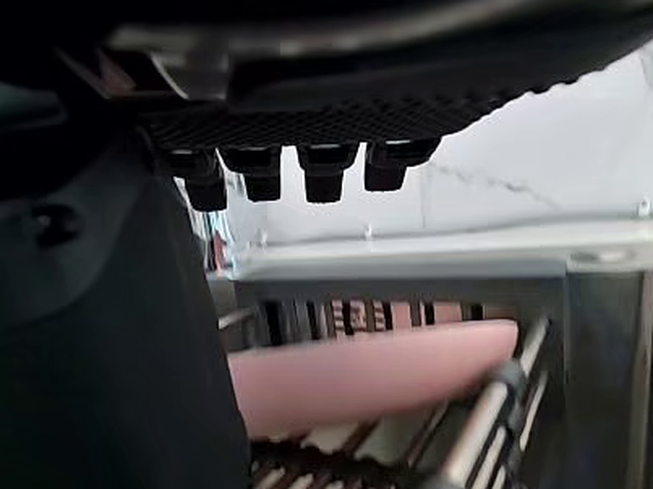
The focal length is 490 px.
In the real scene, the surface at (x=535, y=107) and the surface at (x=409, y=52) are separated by 35.2 centimetres, point to point.
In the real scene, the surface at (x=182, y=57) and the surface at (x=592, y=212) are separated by 37.2 centimetres, point to point.
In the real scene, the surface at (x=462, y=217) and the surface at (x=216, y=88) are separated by 36.7 centimetres, point to point.
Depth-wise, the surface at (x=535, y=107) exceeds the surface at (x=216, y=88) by 31.2 centimetres.
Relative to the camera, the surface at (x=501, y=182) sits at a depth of 38.9 centimetres.
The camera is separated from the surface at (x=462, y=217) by 40.7 centimetres.
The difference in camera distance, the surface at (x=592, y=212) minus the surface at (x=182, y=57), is 31.1 centimetres.
